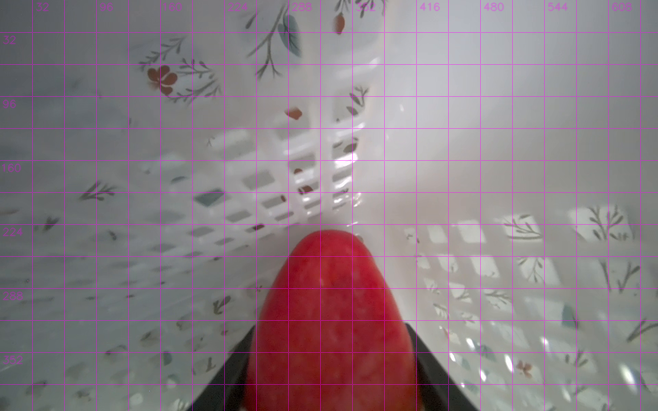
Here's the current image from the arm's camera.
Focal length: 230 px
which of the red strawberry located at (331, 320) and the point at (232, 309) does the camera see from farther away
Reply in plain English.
Looks like the point at (232, 309).
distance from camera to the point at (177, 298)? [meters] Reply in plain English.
Around 0.102 metres.
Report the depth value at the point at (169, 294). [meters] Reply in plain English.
I'd estimate 0.102 metres.
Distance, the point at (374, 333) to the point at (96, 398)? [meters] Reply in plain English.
0.121 metres or so.
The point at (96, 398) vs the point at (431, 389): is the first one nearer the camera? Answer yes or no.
No.
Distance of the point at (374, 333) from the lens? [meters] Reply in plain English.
I'd say 0.069 metres.
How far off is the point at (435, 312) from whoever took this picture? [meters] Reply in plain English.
That's 0.111 metres.
